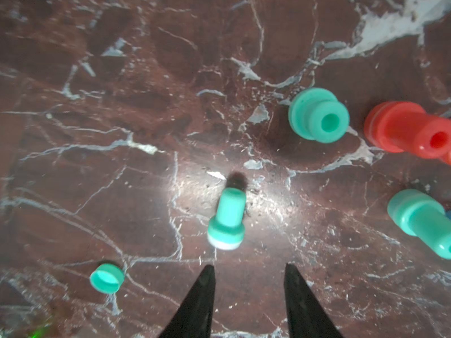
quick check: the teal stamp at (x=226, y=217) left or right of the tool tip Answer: left
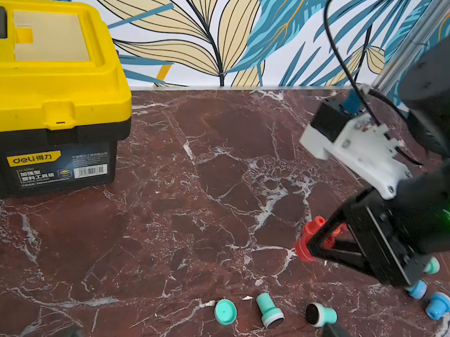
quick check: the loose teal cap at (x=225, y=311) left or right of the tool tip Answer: right
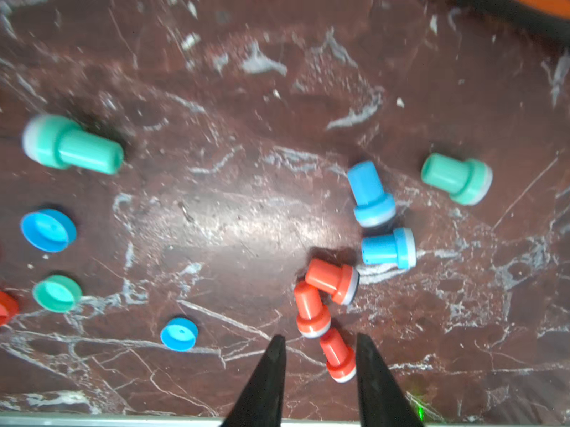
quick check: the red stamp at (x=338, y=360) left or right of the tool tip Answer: right
